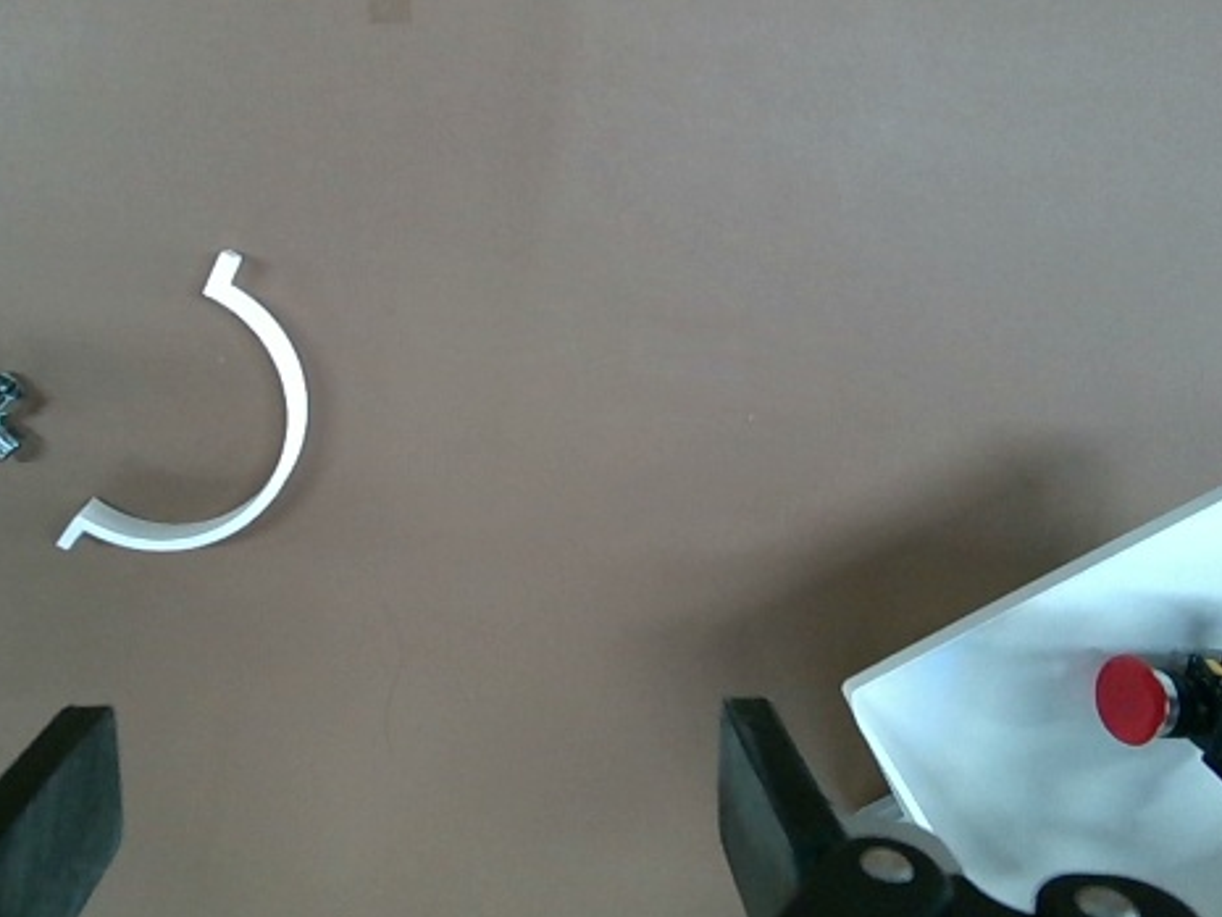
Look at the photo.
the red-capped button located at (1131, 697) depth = 44.4 centimeters
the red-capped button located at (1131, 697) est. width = 3.3 centimeters
